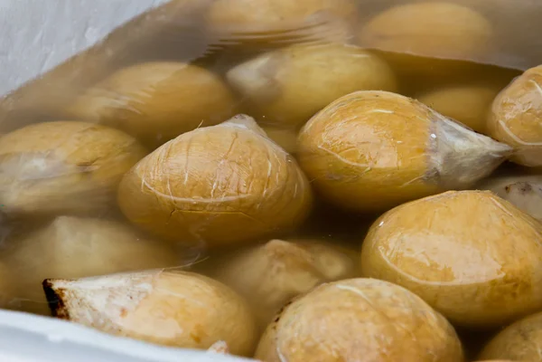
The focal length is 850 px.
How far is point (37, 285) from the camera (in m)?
0.582
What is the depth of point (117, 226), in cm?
61.6
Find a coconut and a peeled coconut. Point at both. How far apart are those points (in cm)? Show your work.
Coconut: at (157, 308), depth ≈ 51.5 cm
Peeled coconut: at (391, 151), depth ≈ 60.7 cm
Offset in the image plane ≈ 18.3 cm
Depth offset = 60.7 − 51.5 = 9.2 cm
Straight-line distance = √(offset in the image plane² + depth offset²) = √(18.3² + 9.2²) = 20.5 cm
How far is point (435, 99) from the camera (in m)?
0.720
